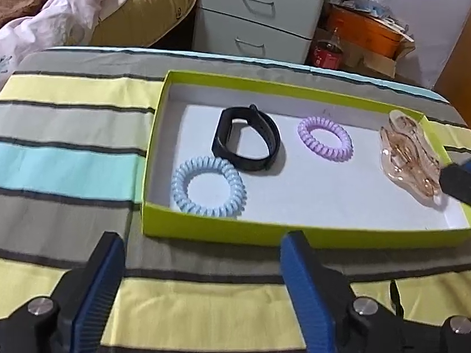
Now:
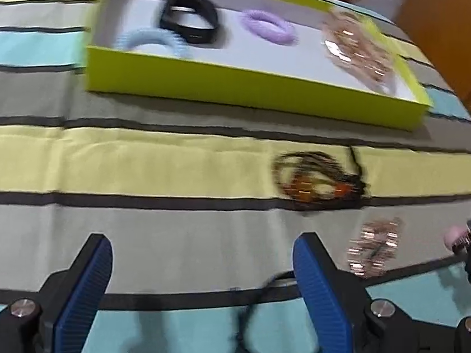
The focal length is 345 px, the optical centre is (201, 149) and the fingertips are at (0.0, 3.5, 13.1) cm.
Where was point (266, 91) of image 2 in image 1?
[317, 238]
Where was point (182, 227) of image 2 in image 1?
out of view
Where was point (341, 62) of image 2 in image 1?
[395, 177]
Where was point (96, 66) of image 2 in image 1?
[154, 219]
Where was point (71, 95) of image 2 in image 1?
[129, 238]
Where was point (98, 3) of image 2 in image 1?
[153, 117]
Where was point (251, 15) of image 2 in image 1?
[308, 124]
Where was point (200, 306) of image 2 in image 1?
out of view
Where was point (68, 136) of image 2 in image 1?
[127, 287]
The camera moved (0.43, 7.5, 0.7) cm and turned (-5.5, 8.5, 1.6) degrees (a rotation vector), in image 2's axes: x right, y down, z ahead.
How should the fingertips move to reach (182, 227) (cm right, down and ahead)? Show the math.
Same point in image 1: out of view, so can't triangulate
Estimated depth ≈ 16.8 cm
Right of the camera = (x - centre x) × depth / focal length = (182 - 201) × 16.8 / 345 = -0.9 cm
Down from the camera = (y - centre y) × depth / focal length = (227 - 149) × 16.8 / 345 = 3.8 cm
Offset = (right, down, depth) - fingertips = (-0.9, 3.8, 16.8) - (0.0, 3.5, 13.1) = (-0.9, 0.3, 3.7) cm
Would the fingertips close on that exact spot? no
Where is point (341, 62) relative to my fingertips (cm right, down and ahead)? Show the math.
Same point in image 1: (395, 177)
Lens distortion: too large to triangulate
Estimated depth ≈ 29.8 cm
Right of the camera ≈ 13.2 cm
Down from the camera ≈ -8.2 cm
Offset = (right, down, depth) - fingertips = (13.2, -8.2, 29.8) - (0.0, 3.5, 13.1) = (13.2, -11.7, 16.7) cm
Would the fingertips close on that exact spot? no
